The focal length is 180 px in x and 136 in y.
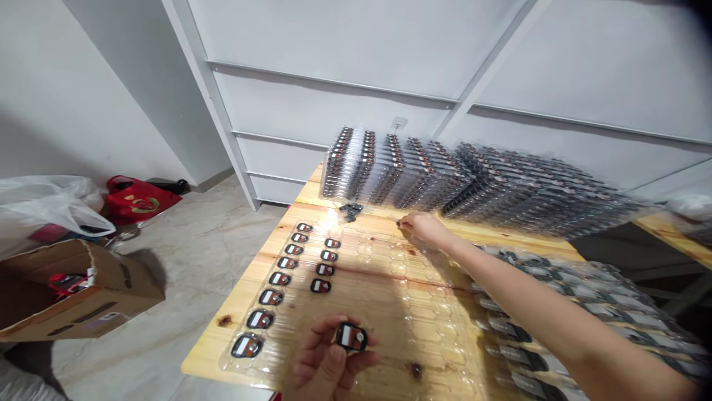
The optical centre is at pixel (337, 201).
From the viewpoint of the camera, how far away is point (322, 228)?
411 mm

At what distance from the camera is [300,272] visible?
32.0cm

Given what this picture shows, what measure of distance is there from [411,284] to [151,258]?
1430 mm

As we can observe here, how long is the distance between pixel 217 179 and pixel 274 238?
1458mm

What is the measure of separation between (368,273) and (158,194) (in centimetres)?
158.2

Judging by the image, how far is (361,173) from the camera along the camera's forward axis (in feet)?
1.395

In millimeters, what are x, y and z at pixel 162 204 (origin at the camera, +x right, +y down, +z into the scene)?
(-1253, 33, 1267)

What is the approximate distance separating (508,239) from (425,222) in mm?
316

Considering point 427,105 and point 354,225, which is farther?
point 427,105

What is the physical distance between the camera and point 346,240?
15.62 inches

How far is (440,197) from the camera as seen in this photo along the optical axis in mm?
449

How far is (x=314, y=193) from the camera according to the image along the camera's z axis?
533 millimetres

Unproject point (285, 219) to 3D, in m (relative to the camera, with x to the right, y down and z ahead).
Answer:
(-0.127, 0.060, 0.424)

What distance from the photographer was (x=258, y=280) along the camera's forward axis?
1.005 feet

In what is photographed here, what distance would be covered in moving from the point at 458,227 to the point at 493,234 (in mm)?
90

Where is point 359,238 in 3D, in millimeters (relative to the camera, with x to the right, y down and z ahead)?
(48, 115, 408)

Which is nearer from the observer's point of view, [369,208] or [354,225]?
[354,225]

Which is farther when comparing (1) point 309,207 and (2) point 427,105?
(2) point 427,105

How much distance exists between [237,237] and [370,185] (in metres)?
1.122

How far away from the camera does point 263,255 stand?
0.350 metres

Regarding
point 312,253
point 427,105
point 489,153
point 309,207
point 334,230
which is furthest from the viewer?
point 427,105

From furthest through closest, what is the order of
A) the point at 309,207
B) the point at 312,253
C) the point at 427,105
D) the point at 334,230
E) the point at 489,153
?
the point at 427,105, the point at 489,153, the point at 309,207, the point at 334,230, the point at 312,253

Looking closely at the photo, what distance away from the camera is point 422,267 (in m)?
0.372
